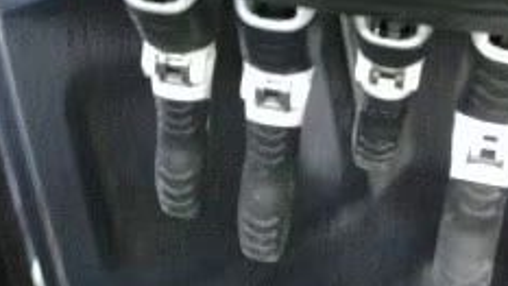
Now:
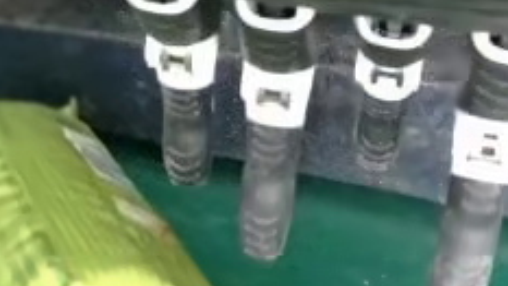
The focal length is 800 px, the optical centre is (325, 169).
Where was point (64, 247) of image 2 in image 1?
out of view
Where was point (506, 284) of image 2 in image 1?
out of view
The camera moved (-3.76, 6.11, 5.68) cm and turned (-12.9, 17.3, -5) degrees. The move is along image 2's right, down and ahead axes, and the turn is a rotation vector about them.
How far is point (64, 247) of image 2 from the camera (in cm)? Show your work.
Same point in image 1: out of view, so can't triangulate
Estimated depth ~ 13.3 cm
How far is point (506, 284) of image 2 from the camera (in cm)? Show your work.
Same point in image 1: out of view, so can't triangulate
Estimated depth ~ 21.6 cm
